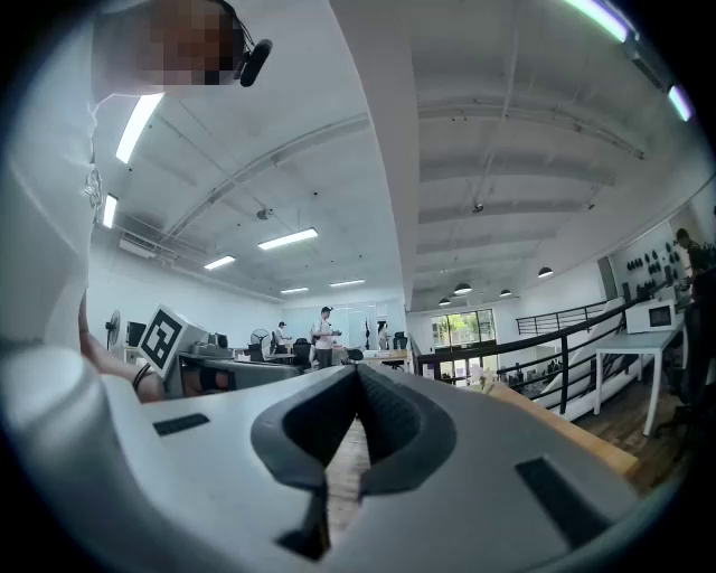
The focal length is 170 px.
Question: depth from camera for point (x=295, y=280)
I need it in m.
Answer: About 6.429 meters

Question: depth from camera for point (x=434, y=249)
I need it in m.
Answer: About 4.846 meters

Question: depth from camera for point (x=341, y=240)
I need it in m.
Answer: About 4.413 meters

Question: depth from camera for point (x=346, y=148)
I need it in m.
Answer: About 2.005 meters

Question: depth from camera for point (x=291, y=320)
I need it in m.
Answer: About 5.941 meters

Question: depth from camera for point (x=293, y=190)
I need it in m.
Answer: About 2.670 meters

